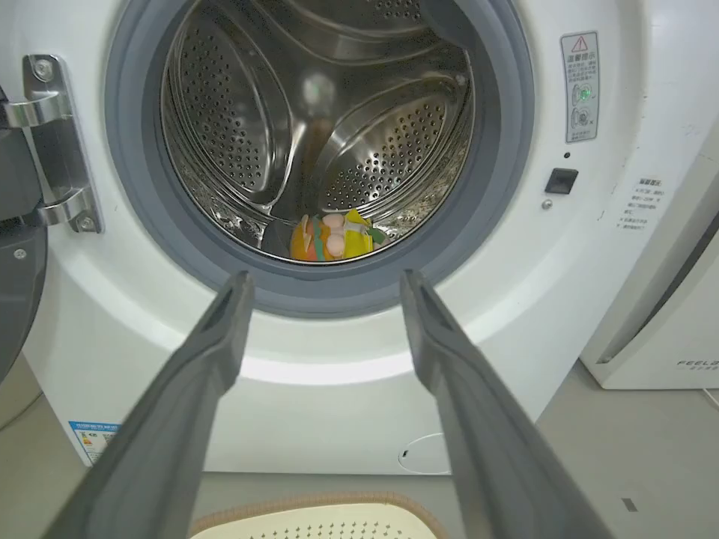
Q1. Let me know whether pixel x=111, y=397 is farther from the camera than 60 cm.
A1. no

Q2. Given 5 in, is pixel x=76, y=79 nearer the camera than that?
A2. no

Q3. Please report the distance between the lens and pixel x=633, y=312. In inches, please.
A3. Around 27.9 in.

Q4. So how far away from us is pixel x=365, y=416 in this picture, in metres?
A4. I'd estimate 0.462 m.

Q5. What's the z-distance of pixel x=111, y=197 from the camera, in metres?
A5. Depth: 0.299 m.

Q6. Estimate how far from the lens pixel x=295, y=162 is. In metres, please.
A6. Its depth is about 0.669 m.

